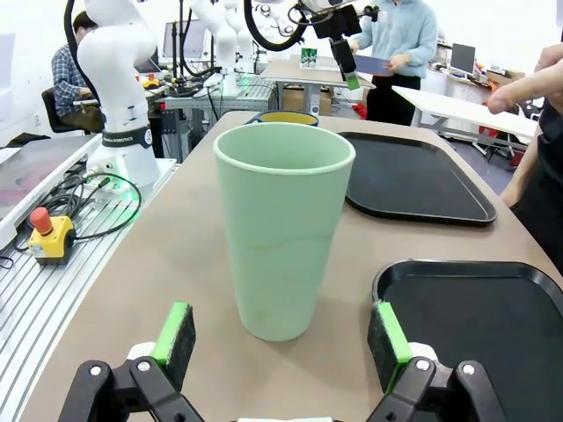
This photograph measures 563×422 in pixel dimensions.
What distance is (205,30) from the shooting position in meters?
2.099

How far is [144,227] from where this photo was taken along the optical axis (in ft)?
1.263

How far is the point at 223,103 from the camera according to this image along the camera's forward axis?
1644 millimetres

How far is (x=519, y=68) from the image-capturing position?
129.16 inches

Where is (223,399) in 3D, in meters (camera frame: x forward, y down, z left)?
(0.211, 0.137, 0.044)

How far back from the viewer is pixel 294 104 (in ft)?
9.210

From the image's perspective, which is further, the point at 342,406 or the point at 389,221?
the point at 389,221

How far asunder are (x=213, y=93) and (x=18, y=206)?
1.283 metres

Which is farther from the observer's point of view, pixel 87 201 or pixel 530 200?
pixel 87 201

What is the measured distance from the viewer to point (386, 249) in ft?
1.219

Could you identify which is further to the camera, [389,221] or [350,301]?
[389,221]

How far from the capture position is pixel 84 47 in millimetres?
477

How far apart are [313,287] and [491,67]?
485.2 centimetres

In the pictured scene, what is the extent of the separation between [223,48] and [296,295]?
1663 mm

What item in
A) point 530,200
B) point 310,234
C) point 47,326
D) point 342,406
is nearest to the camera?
point 310,234

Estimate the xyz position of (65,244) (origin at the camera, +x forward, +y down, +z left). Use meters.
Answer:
(0.506, 0.051, 0.413)

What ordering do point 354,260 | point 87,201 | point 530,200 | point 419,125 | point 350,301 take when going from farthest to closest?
point 419,125 > point 87,201 > point 530,200 > point 354,260 > point 350,301

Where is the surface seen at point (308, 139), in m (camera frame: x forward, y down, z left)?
(0.230, -0.058, -0.019)

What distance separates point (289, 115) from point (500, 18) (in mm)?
4755

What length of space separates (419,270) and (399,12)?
166.1 centimetres

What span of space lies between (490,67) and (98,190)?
15.801ft

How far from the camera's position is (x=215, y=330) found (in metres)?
0.266

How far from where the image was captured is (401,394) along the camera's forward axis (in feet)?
0.244
